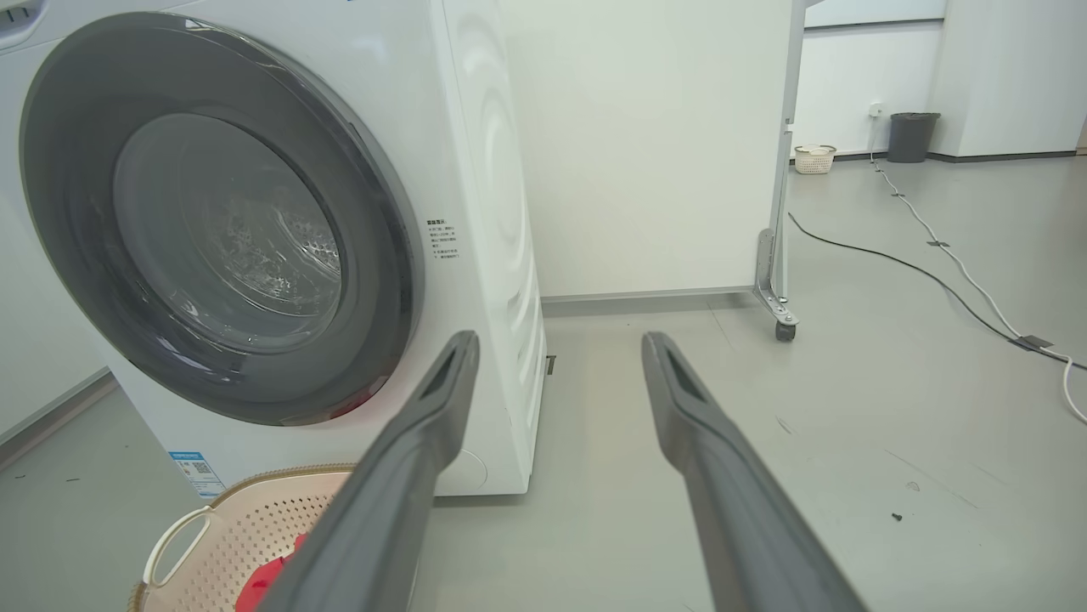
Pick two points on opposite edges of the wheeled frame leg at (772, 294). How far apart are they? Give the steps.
Physical size ~ 25.8 cm
Opposite edges: (758, 241), (785, 340)
Size in the image = sqrt((785 - 758)**2 + (340 - 241)**2) = 103 px
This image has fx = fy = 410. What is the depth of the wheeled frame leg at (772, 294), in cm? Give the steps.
Distance from the camera = focal length * physical size / size in the image = 410 * 25.8 / 103 = 102.7 cm
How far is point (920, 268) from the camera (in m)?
1.233
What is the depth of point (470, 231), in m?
0.448
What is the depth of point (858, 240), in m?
1.477
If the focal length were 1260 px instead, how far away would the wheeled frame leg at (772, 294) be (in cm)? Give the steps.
Distance from the camera = focal length * physical size / size in the image = 1260 * 25.8 / 103 = 315.6 cm
